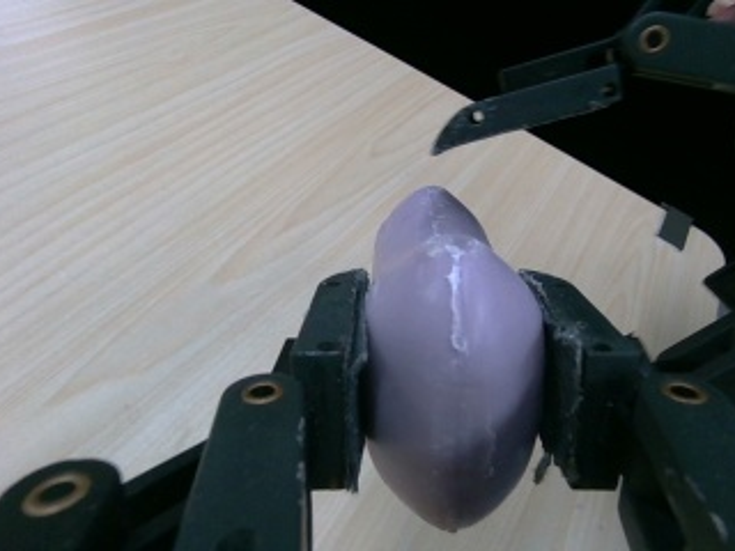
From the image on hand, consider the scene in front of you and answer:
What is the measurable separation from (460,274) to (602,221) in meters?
0.342

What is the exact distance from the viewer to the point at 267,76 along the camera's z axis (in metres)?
0.396

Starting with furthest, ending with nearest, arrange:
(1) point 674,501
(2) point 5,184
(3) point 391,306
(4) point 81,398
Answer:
(2) point 5,184 > (4) point 81,398 > (3) point 391,306 > (1) point 674,501

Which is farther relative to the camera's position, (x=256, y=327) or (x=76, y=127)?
(x=76, y=127)

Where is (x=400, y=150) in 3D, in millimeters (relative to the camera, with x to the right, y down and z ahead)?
(26, -93, 371)

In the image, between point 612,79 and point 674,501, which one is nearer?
point 674,501

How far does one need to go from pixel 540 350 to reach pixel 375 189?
26.9cm

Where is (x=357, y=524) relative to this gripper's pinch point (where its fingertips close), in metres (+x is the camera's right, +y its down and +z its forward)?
(-0.022, 0.094, 0.091)

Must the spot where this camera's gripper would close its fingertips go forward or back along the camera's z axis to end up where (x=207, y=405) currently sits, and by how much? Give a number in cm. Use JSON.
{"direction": "forward", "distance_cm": 11.0}

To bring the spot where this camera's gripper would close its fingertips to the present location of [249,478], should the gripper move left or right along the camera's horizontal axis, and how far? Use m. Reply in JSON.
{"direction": "left", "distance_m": 0.030}

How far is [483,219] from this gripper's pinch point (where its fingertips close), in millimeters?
242

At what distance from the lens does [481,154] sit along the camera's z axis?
0.391 metres

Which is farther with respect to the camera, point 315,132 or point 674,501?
point 315,132

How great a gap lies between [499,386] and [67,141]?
32.1cm

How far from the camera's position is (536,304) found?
0.274 ft

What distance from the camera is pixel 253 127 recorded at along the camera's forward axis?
0.352 meters

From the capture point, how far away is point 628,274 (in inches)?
13.24

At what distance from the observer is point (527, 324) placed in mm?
77

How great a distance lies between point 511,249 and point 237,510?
0.301m

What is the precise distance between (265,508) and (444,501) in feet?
0.112

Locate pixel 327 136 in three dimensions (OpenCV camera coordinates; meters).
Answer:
(-0.028, -0.100, 0.363)

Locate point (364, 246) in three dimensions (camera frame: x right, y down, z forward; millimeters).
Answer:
(-1, -17, 302)

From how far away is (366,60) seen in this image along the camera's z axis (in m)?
0.447

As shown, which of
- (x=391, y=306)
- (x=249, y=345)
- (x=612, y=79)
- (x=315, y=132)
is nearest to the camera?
(x=391, y=306)

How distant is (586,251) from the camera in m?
0.343

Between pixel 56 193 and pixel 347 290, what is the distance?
0.251 metres

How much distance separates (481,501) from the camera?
0.075 m
